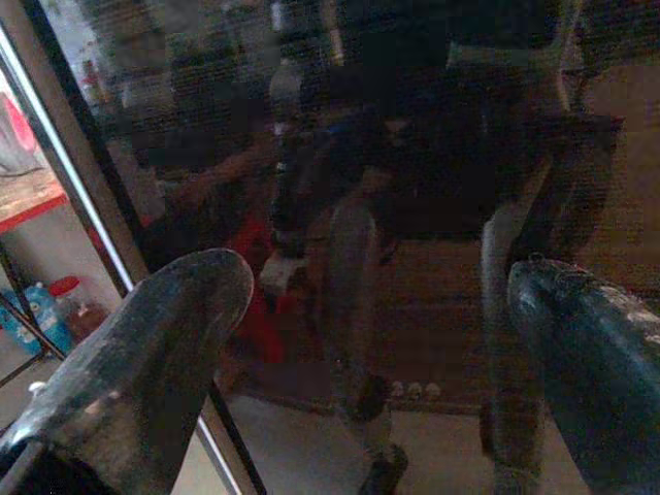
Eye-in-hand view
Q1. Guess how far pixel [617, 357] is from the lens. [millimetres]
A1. 66 mm

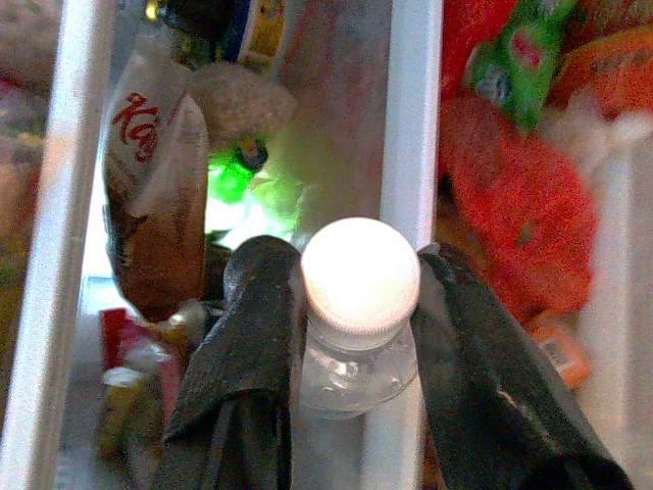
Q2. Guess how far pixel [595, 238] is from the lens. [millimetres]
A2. 322 mm

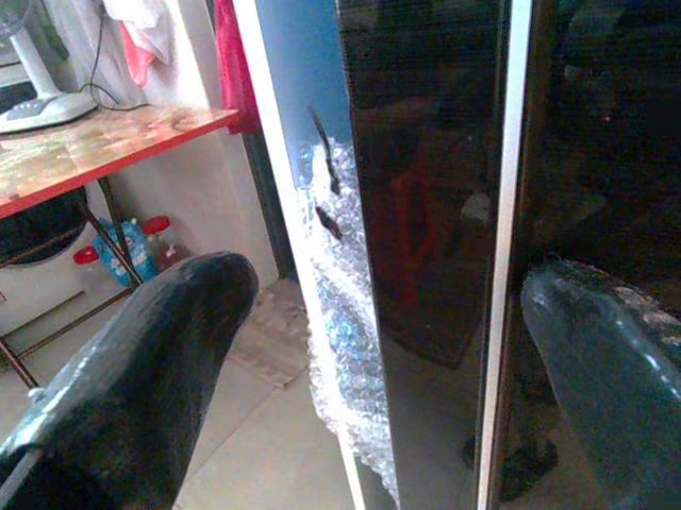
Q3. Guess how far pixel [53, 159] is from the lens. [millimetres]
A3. 866 mm

